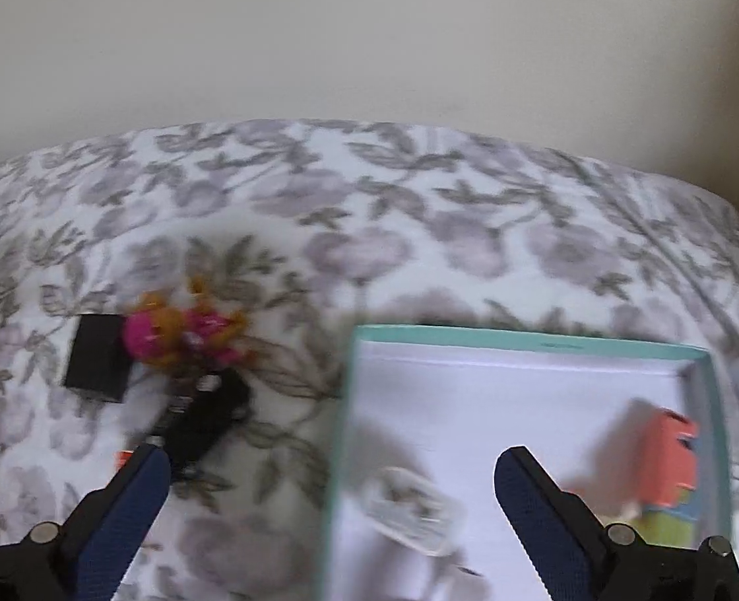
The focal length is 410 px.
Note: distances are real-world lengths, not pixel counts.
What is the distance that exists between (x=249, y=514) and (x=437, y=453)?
10.3 cm

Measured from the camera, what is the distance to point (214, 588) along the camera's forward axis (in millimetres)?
160

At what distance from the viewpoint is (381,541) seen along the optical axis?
6.88 inches

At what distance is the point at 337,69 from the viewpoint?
33.6cm

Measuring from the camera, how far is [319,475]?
196 mm

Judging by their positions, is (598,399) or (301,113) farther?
(301,113)

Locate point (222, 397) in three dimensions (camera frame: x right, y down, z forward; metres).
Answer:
(-0.076, 0.050, 0.197)

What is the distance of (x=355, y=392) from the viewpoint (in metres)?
0.218

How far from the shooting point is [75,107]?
1.246 feet

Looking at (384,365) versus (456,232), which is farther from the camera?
(456,232)

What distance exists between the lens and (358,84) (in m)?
0.346

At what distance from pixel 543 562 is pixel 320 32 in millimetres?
391

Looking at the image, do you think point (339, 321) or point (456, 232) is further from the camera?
point (456, 232)

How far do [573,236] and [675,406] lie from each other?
0.145m

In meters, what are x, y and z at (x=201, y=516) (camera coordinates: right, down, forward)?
(-0.088, 0.115, 0.182)

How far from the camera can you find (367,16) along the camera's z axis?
29.2 cm

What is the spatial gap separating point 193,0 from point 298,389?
36.4cm
